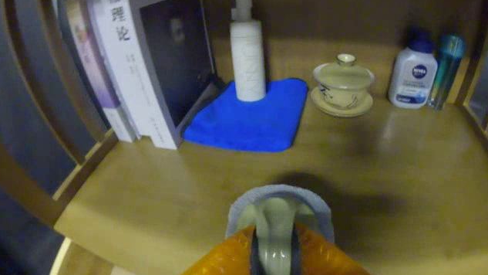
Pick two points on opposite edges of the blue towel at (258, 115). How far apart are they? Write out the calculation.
Actual size: about 13.6 cm
Edges: (196, 115), (301, 115)
Apparent size = 301 - 196 = 105 px
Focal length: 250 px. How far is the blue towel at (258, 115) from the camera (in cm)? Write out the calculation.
Distance from the camera = focal length * actual size / apparent size = 250 * 13.6 / 105 = 32.4 cm
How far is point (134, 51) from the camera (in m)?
0.206
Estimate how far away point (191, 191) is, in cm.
24.3
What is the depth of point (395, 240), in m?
0.186
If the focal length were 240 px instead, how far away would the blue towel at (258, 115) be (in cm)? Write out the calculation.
Distance from the camera = focal length * actual size / apparent size = 240 * 13.6 / 105 = 31.1 cm
